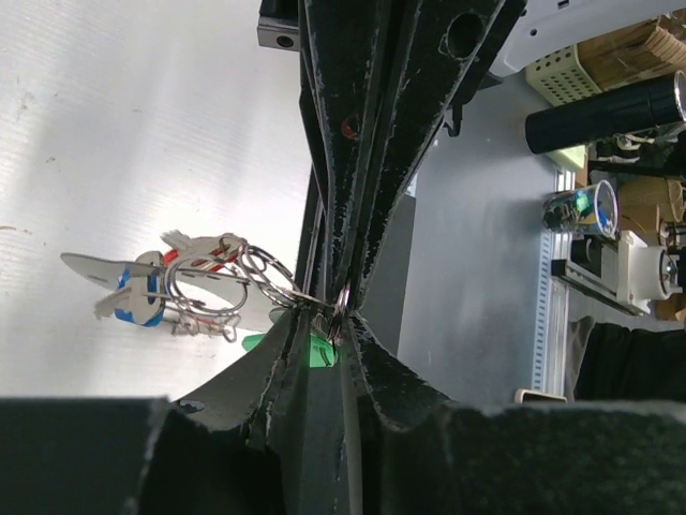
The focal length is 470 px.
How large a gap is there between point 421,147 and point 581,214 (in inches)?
28.85

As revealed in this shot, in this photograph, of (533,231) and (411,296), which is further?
(533,231)

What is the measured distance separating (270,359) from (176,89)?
0.334 m

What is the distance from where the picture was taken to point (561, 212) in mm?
775

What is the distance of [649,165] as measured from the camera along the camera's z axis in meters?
3.251

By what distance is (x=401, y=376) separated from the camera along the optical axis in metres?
0.090

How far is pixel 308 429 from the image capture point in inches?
17.22

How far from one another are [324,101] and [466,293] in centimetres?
54.8

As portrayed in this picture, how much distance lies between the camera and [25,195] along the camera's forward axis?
294mm

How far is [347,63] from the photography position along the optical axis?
0.365 ft

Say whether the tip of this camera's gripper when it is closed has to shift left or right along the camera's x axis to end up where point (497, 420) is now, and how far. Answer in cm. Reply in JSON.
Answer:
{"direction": "right", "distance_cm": 1.7}

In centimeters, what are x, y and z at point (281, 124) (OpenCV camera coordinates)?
(-5.8, -12.4, 43.6)

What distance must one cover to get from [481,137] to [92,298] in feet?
1.834

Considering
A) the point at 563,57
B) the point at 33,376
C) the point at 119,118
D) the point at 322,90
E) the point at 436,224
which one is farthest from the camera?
the point at 563,57

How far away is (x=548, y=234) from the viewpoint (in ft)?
2.645

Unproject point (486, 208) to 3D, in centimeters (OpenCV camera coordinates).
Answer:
(20.5, -7.0, 67.6)

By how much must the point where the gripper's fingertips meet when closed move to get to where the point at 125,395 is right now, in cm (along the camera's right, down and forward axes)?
(-15.0, 8.0, 18.0)

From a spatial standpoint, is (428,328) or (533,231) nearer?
(428,328)

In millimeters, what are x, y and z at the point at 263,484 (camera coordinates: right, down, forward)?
(-11, 32, 65)

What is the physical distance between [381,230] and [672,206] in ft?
12.794

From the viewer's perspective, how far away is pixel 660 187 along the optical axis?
10.956ft

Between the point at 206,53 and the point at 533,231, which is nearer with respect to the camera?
the point at 206,53

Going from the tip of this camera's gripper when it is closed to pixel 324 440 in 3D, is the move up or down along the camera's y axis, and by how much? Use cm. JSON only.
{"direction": "down", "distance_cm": 15.8}

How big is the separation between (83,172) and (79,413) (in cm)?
33.6

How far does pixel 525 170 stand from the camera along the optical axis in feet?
2.504

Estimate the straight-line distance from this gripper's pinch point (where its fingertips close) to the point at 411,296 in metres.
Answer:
0.412

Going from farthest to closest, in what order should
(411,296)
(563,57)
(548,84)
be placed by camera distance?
(548,84), (563,57), (411,296)
